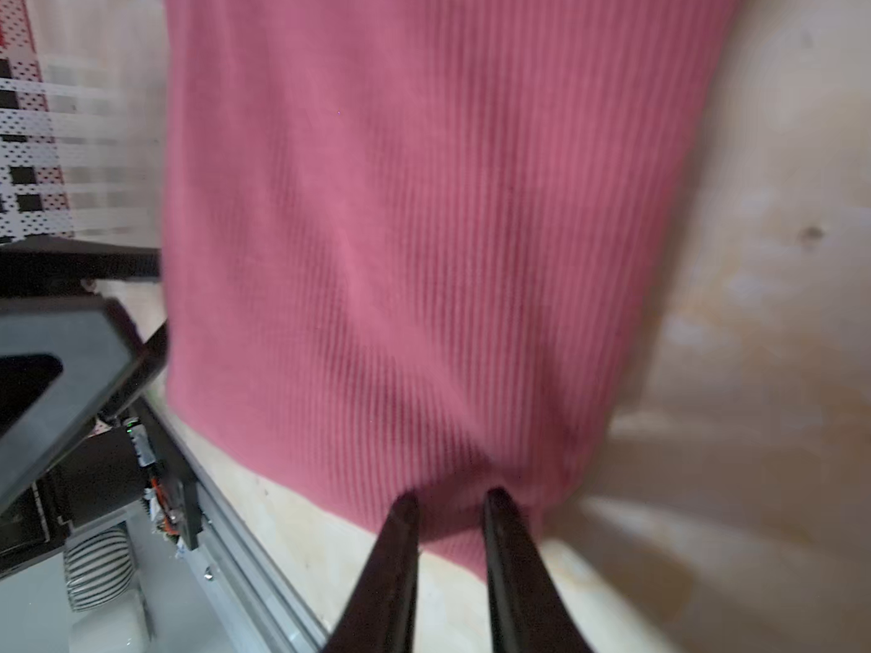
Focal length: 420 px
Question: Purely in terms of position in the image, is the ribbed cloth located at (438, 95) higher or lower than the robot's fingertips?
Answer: Higher.

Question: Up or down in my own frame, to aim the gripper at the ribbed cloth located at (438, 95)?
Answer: Up.

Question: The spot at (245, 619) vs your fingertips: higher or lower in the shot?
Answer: Lower.

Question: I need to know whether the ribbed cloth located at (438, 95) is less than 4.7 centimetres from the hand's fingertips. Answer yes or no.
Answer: No.

